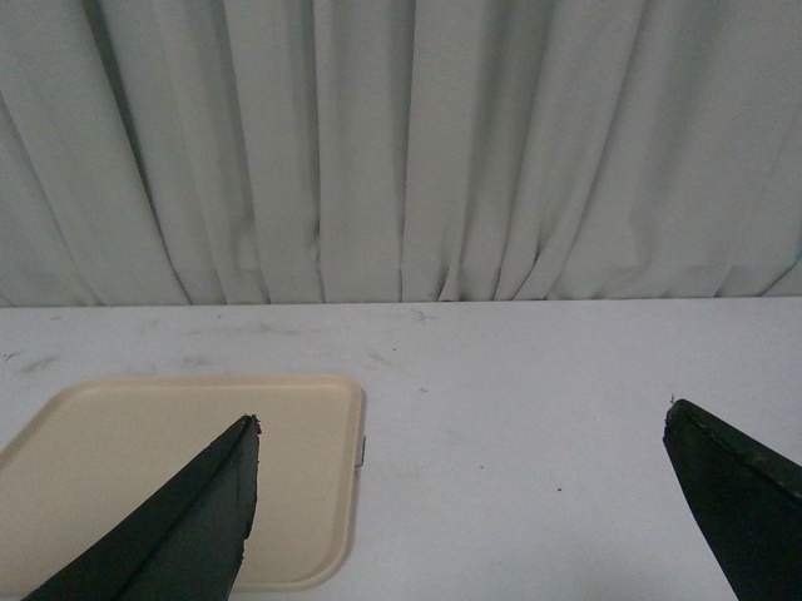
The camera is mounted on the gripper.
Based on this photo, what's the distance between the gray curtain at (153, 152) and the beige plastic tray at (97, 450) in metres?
0.305
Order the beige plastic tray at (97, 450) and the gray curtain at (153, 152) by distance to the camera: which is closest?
beige plastic tray
